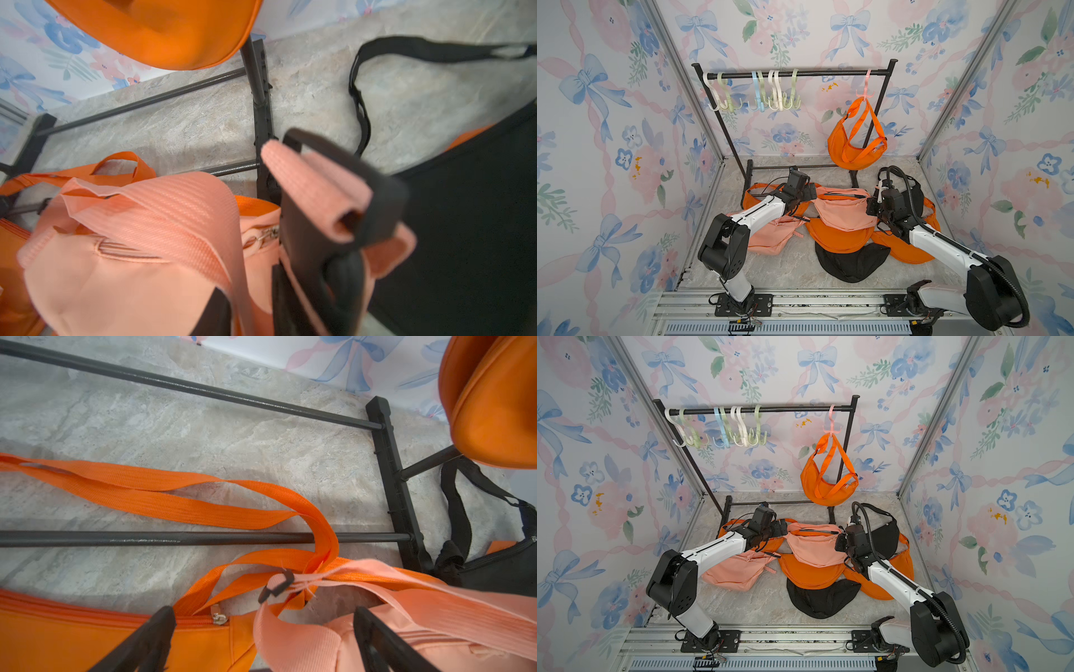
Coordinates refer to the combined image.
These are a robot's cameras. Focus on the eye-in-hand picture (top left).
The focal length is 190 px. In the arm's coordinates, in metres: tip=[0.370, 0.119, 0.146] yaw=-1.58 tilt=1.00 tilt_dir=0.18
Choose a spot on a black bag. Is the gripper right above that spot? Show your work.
Black bag: at (465, 218)
Going straight down, the gripper lands at: (290, 279)
Error right in the picture ≈ 0.168 m
Error up in the picture ≈ 0.048 m
Picture right, in the arm's axes = (cos(yaw), sin(yaw)) = (cos(-1.58), sin(-1.58)) = (-0.009, -1.000)
Picture up, in the arm's axes = (-sin(yaw), cos(yaw)) = (1.000, -0.009)
Move = error right × picture right + error up × picture up = 0.168 × (-0.009, -1.000) + 0.048 × (1.000, -0.009) = (0.046, -0.168) m
New position = tip + move = (0.370, 0.119) + (0.046, -0.168) = (0.416, -0.049) m
Distance to move = √(0.046² + (-0.168)²) = 0.174 m
Lined up (within 0.02 m)? 0.174 ≥ 0.02, so no
